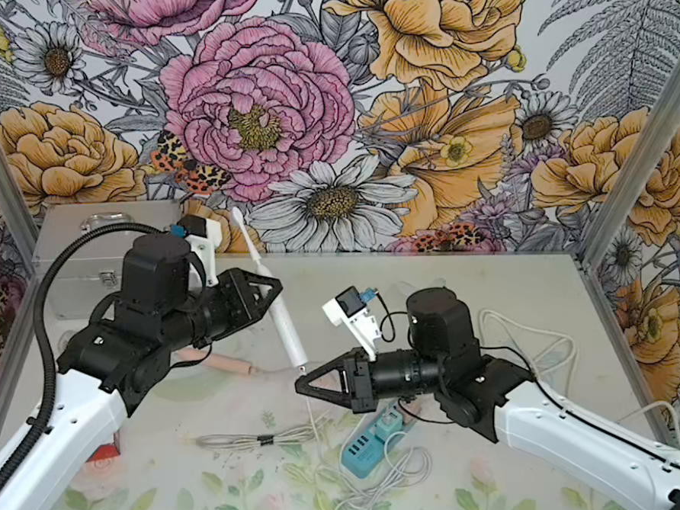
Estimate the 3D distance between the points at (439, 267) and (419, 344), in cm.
62.7
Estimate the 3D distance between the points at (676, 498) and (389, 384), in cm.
30.5
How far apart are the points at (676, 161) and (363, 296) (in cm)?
69.7
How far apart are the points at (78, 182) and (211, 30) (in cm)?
41.6
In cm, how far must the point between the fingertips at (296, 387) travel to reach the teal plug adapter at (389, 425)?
22.9
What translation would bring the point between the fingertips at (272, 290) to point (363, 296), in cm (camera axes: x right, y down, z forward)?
11.2, 1.0, -3.8
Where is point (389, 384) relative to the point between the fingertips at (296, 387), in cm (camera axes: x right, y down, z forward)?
11.1, -1.1, -5.3
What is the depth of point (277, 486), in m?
0.924
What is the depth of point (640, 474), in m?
0.479
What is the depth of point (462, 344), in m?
0.644
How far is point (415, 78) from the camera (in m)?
0.972
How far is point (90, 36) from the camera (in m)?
0.916
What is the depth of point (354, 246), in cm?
126.9
